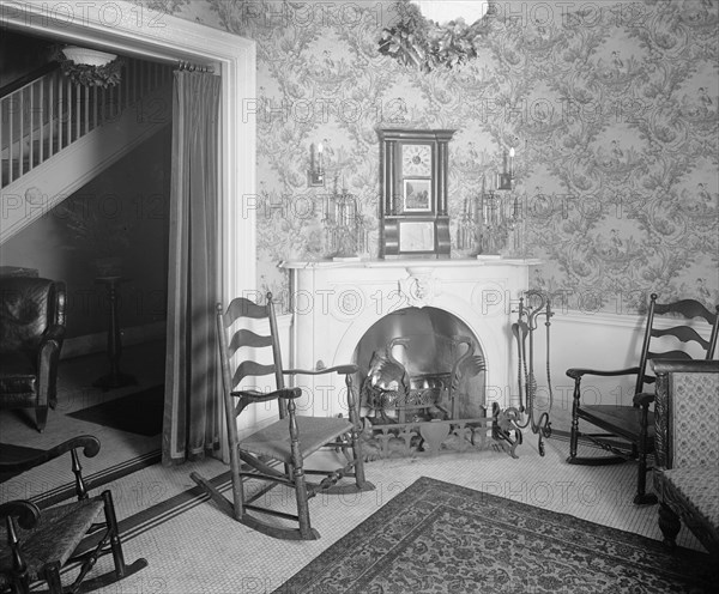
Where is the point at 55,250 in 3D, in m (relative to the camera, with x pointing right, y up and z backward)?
(-3.29, 0.50, -6.93)

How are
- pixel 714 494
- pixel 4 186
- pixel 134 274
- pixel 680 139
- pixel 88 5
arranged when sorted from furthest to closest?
pixel 134 274 → pixel 4 186 → pixel 680 139 → pixel 88 5 → pixel 714 494

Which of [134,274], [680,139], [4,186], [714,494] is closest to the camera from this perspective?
[714,494]

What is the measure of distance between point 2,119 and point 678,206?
5370mm

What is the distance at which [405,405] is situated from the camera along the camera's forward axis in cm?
428

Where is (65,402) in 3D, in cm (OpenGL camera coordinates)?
(-246, -89, -535)

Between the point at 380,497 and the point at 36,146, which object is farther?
the point at 36,146

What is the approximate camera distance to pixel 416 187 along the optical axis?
4.34 meters

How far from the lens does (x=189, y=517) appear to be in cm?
314

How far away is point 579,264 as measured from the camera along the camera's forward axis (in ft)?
14.9

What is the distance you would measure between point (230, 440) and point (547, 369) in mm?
2445

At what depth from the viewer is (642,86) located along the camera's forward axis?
4145mm

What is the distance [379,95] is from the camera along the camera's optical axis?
4270 mm

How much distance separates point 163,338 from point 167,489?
496cm

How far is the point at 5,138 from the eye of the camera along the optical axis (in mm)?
5488

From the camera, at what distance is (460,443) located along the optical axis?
13.3ft

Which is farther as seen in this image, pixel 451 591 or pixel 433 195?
pixel 433 195

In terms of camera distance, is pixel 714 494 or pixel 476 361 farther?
pixel 476 361

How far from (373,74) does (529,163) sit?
131cm

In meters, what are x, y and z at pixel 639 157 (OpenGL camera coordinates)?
(1.84, 0.92, -4.20)

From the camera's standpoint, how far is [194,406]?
12.5ft

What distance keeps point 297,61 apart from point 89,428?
2979mm

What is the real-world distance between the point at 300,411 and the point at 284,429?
0.95 m
